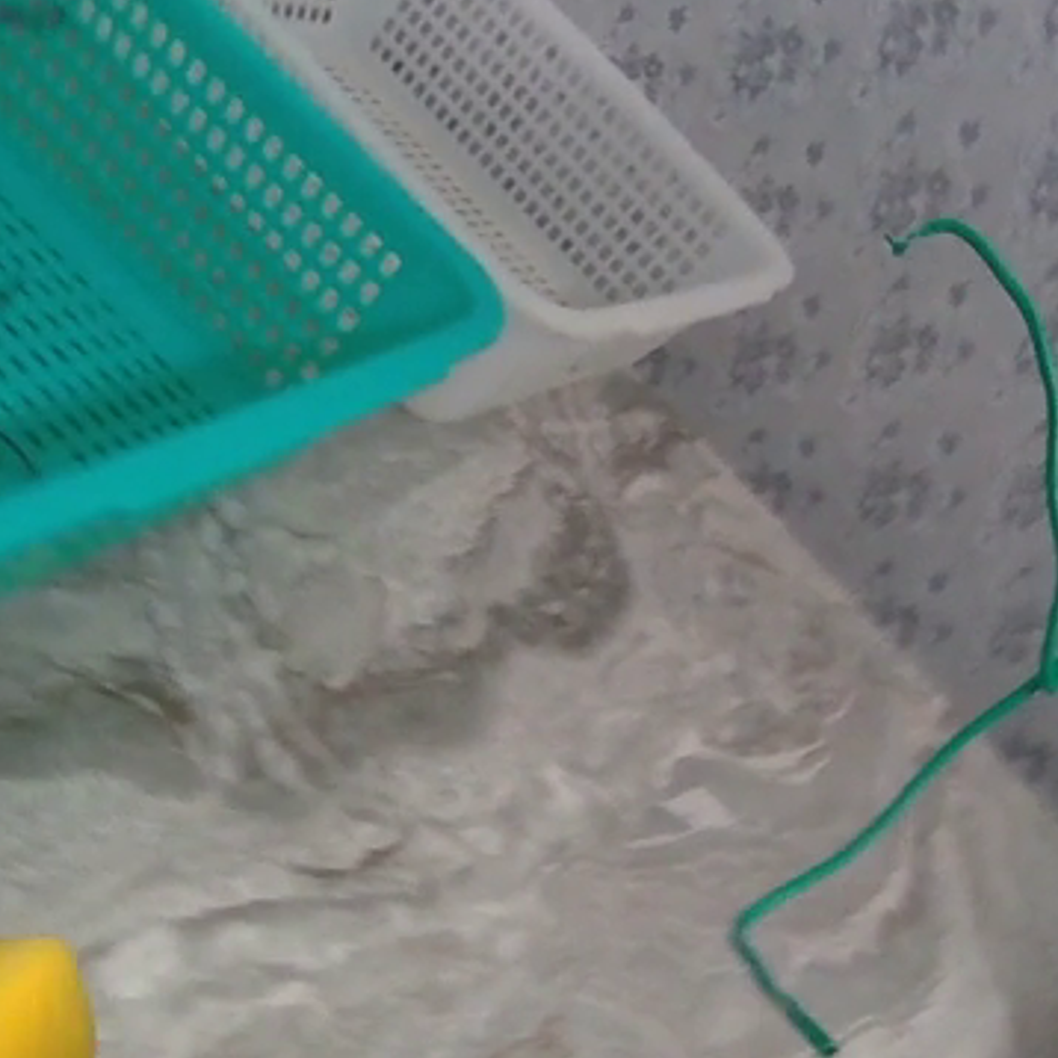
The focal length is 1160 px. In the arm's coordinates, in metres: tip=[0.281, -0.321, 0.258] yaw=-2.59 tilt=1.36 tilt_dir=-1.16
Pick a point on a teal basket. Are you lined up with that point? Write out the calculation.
Teal basket: at (81, 270)
Going straight down, the gripper lands: below the image
Gap right in the image ≈ -0.119 m
Gap up in the image ≈ 0.375 m
Image right, in the arm's axes = (cos(yaw), sin(yaw)) = (cos(-2.59), sin(-2.59)) = (-0.852, -0.524)
Image up, in the arm's axes = (-sin(yaw), cos(yaw)) = (0.524, -0.852)
Move = gap right × image right + gap up × image up = -0.119 × (-0.852, -0.524) + 0.375 × (0.524, -0.852) = (0.298, -0.257) m
New position = tip + move = (0.281, -0.321) + (0.298, -0.257) = (0.579, -0.578) m
Length of the move = √(0.298² + (-0.257)²) = 0.394 m
Lined up (within 0.02 m)? 0.394 ≥ 0.02, so no
